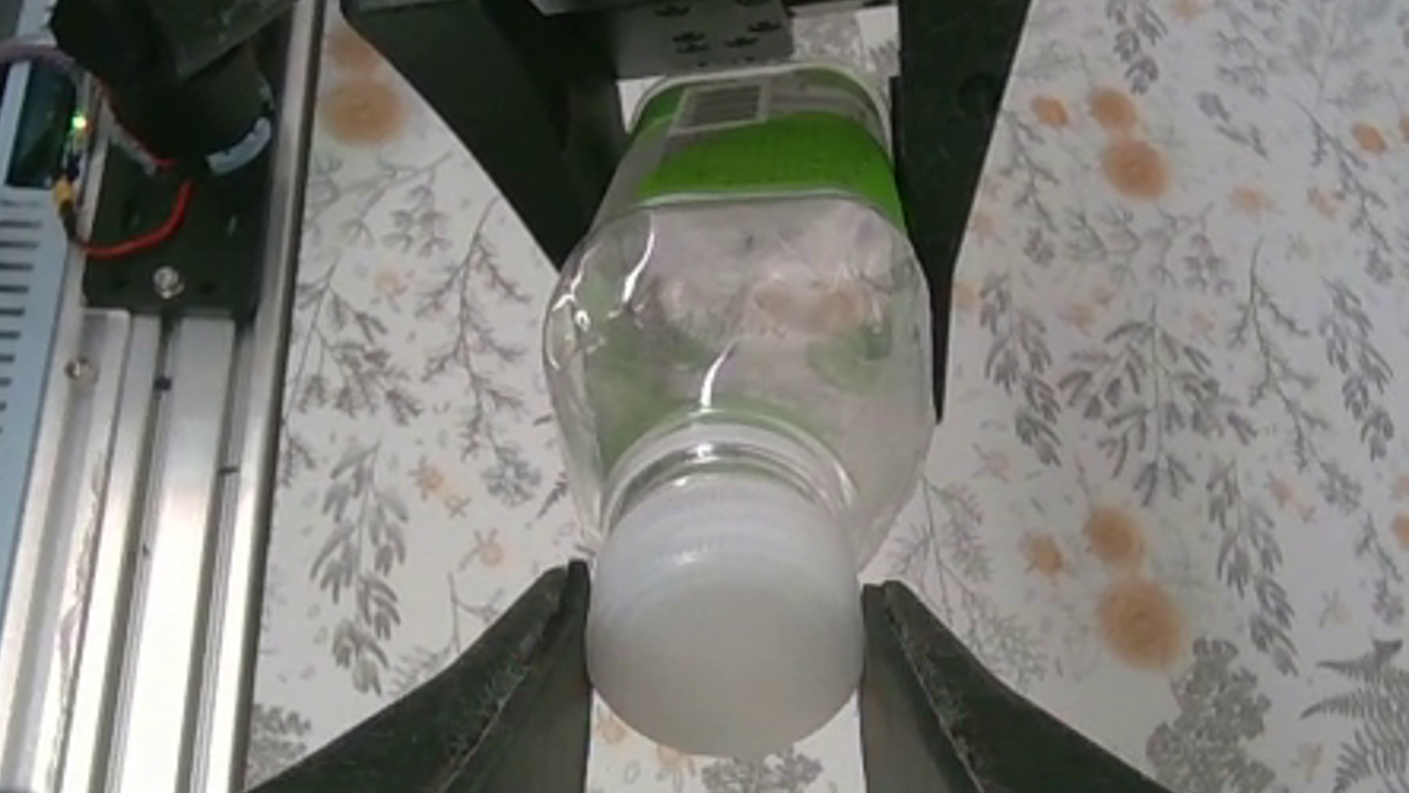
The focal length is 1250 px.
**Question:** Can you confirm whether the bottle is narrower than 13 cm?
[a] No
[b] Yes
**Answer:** b

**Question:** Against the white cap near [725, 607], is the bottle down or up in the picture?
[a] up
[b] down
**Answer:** a

